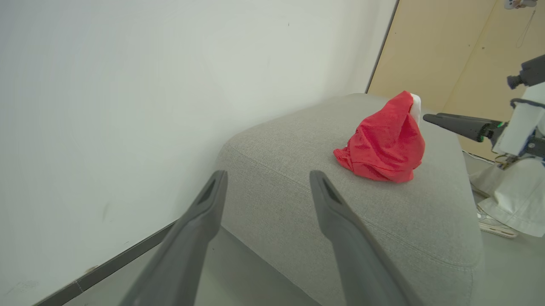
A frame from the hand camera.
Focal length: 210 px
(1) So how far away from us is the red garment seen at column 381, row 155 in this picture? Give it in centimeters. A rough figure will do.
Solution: roughly 36 cm
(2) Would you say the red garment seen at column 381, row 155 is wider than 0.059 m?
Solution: yes
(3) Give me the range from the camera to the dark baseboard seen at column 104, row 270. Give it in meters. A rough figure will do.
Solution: roughly 0.46 m
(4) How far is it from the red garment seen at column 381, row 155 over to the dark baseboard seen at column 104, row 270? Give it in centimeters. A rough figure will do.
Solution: roughly 65 cm
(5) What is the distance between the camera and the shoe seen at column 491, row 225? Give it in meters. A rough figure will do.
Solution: roughly 0.80 m
